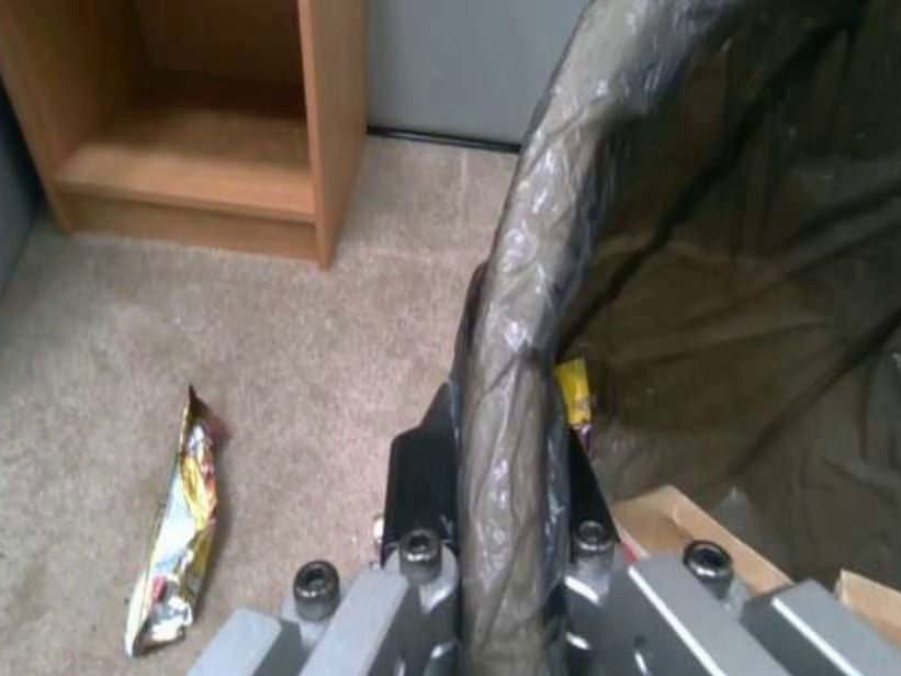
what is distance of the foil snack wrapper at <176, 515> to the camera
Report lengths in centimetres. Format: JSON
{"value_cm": 54.1}
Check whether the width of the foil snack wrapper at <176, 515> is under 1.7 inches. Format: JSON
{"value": false}
